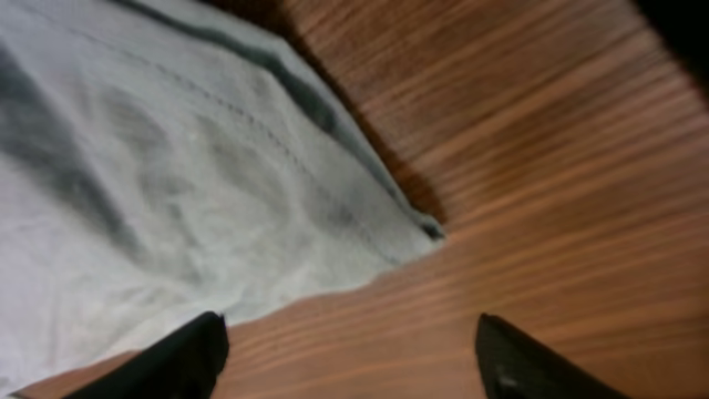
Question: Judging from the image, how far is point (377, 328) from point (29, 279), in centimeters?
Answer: Approximately 16.2 cm

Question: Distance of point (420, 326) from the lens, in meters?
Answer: Approximately 0.158 m

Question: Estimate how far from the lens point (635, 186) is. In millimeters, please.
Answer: Approximately 94 mm

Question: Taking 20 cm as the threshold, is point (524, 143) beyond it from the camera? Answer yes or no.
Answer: No

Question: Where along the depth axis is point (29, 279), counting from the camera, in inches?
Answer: Approximately 6.5 in

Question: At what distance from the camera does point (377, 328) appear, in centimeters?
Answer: Approximately 16.3 cm

